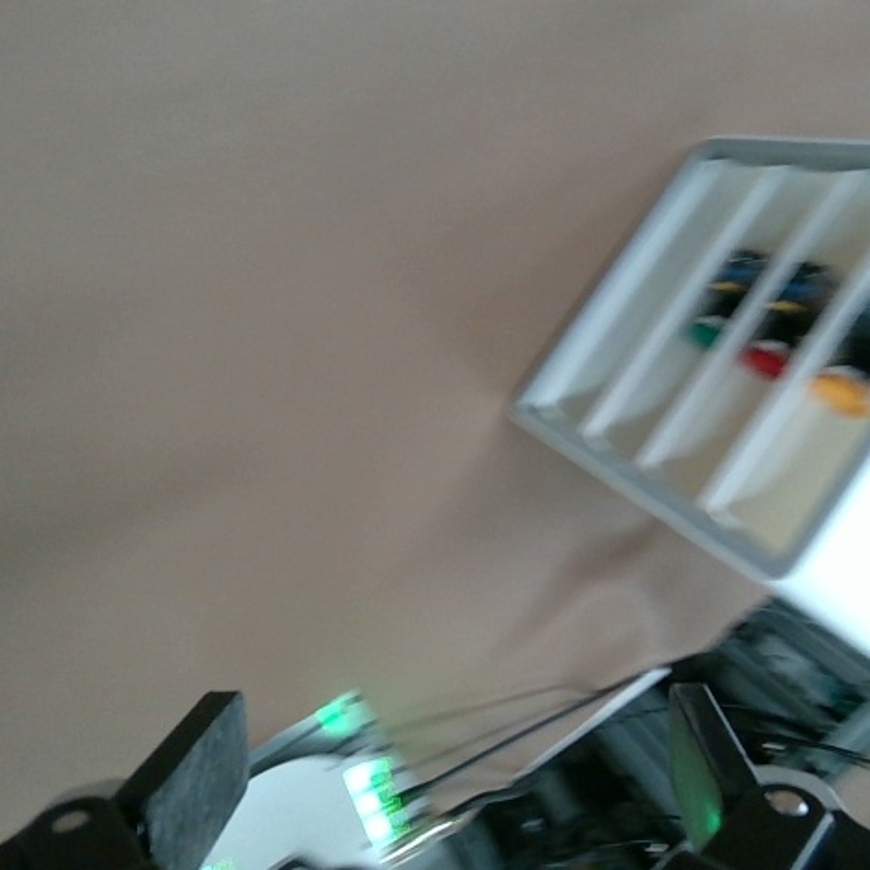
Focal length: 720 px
Operator: How far do you have to raise or lower the gripper, in its own frame, to point straight at the button located at <848, 386>? Round it. Reply in plain English.
Robot: Aligning the fingers with the button located at <848, 386>, as seen in the wrist camera, takes a vertical move of 0.07 m up.
Operator: Left or right of the gripper: the button located at <848, 386>? Reply in plain English.
Robot: From the hand's current position, the button located at <848, 386> is to the right.
Operator: Project the fingertip-to-button located at <848, 386> vector onto the approach axis: how long is it? Round it. Reply in plain English.
Robot: Projected onto the approach axis, the distance from the fingertips to the button located at <848, 386> comes to 0.26 m.
